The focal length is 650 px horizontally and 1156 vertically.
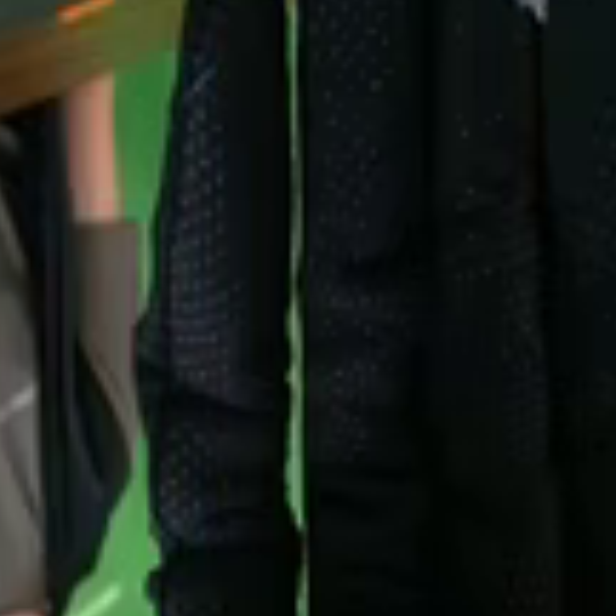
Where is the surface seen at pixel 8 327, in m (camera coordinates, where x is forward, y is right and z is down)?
(0.734, -0.308, 0.013)

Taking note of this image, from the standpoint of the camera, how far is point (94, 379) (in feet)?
2.567

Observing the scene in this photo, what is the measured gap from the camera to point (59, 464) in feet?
2.507

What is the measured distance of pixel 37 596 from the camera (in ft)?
2.554

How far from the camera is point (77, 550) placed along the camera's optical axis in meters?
0.798

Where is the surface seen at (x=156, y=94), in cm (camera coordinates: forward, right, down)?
(125.7, -26.9, -21.9)

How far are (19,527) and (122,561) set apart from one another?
487 mm

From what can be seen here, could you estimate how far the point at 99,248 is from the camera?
0.790 metres

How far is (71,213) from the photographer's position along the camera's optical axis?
0.766 metres

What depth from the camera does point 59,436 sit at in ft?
2.501

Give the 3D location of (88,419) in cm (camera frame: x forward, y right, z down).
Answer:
(78.1, -24.5, 7.3)

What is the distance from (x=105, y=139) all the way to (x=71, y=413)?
0.590 ft

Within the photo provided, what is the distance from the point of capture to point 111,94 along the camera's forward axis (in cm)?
80.4

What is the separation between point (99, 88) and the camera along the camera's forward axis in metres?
0.785
